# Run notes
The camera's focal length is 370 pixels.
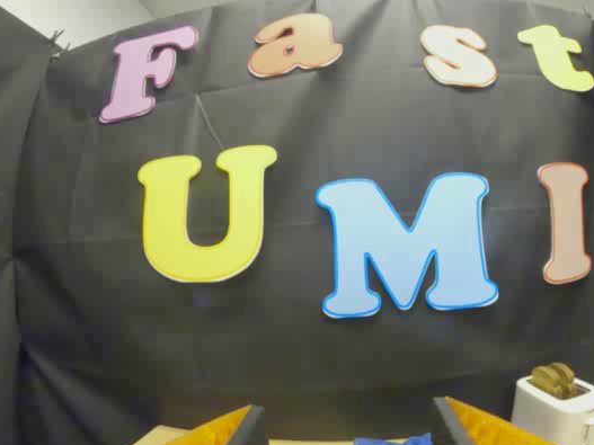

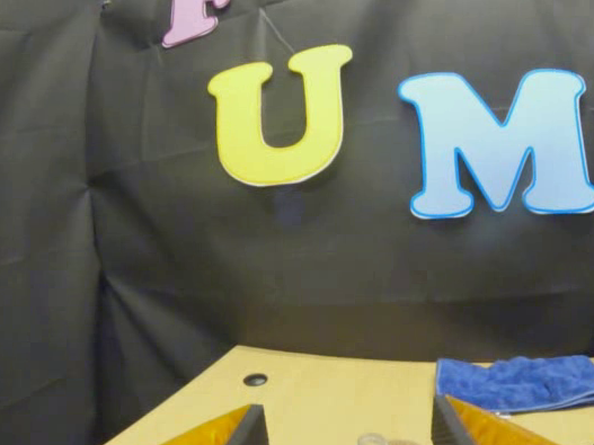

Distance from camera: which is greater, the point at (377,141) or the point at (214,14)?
the point at (214,14)
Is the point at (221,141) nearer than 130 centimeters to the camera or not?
yes
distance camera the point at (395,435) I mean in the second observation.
about 50 centimeters
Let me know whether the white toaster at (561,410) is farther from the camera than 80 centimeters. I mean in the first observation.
no
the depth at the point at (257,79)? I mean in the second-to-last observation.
about 88 centimeters
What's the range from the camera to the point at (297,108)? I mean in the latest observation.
about 75 centimeters
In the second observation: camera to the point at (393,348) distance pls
about 73 centimeters
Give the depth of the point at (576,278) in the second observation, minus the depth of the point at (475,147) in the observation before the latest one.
-20 centimeters
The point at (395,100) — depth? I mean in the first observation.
about 81 centimeters
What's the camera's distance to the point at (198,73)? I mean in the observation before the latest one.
about 92 centimeters
